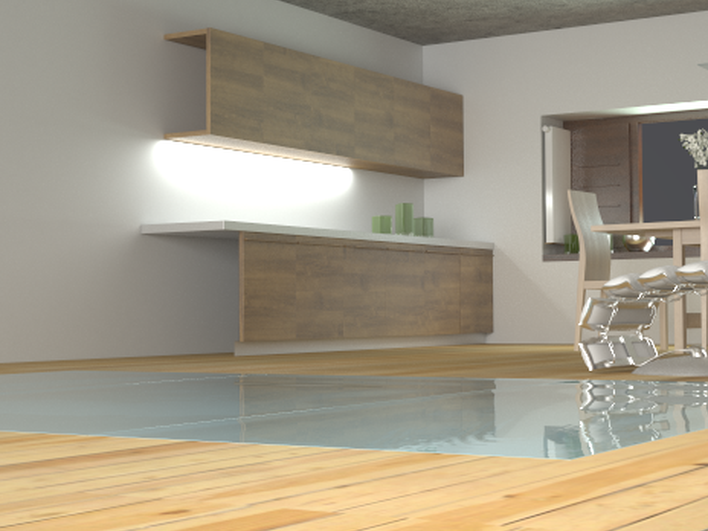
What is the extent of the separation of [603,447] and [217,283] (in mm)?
6674

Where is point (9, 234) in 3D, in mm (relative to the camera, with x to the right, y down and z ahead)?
(-1862, -171, 7549)

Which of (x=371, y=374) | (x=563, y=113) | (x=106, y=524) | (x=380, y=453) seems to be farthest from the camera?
(x=563, y=113)

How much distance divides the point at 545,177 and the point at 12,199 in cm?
449

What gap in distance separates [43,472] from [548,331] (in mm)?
8464

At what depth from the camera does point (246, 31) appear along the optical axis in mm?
9259

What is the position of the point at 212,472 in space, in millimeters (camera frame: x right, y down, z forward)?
(-220, 324, 2153)

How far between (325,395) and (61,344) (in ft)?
13.3

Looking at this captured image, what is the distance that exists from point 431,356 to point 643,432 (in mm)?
5025

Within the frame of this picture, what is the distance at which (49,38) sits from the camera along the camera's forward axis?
7.81 meters

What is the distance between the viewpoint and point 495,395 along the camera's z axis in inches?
156

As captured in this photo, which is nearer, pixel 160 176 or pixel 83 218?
pixel 83 218

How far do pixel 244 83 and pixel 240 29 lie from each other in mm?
728

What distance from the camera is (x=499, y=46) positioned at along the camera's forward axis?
10.7m

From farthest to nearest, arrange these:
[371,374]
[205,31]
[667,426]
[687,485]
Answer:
[205,31]
[371,374]
[667,426]
[687,485]

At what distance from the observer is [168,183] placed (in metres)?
8.59

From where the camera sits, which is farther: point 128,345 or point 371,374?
point 128,345

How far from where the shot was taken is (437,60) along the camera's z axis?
11.1 metres

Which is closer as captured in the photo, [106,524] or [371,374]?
[106,524]

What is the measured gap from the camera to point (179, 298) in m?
8.65

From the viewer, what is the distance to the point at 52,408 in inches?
147

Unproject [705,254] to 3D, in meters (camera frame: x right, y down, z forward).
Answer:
(1.93, -0.06, 7.30)

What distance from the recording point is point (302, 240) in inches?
341
